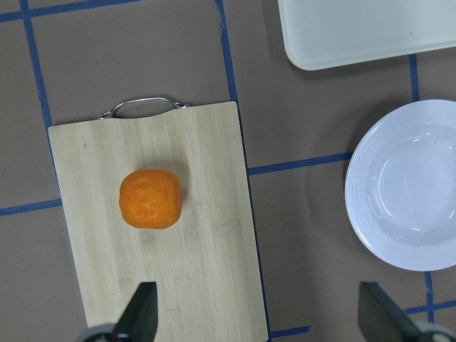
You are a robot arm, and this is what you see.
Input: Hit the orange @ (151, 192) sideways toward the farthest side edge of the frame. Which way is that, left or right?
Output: Right
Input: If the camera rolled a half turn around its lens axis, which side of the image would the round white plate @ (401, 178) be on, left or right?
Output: Left
